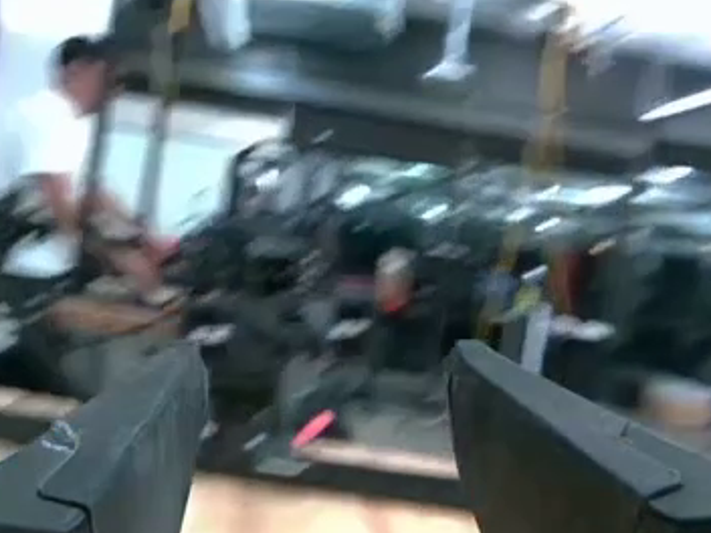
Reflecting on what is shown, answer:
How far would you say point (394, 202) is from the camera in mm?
4739

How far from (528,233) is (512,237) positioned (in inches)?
4.76

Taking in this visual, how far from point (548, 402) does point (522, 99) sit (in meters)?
5.11

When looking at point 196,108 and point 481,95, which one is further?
point 481,95

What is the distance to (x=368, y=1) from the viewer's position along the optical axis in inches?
176.94

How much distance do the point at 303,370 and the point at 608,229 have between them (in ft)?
15.63

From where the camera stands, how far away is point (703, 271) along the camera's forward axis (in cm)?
498.8

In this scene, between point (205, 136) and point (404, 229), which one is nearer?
point (205, 136)

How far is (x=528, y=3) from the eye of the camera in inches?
184.98

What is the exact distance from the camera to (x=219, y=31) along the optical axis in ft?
14.75

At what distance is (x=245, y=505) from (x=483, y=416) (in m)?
0.66

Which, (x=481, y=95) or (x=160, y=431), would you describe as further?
(x=481, y=95)

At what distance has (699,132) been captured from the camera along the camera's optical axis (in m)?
4.99

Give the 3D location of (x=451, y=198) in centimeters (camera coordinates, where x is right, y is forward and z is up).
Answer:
(66.8, 480.7, 48.4)

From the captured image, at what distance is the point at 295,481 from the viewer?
30.01 inches

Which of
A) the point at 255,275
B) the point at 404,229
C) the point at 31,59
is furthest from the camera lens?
the point at 404,229

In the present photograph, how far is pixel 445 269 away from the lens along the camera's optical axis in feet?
15.16

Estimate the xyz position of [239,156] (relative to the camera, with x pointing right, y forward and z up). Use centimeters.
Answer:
(-80.3, 445.2, 75.7)

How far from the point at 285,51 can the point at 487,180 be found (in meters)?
1.71

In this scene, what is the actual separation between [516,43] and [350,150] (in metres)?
1.44

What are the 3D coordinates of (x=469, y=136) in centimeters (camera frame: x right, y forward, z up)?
(80.2, 483.7, 93.6)

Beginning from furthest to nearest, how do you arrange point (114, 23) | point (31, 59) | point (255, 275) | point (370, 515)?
point (114, 23) → point (31, 59) → point (370, 515) → point (255, 275)

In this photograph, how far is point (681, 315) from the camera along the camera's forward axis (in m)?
5.01
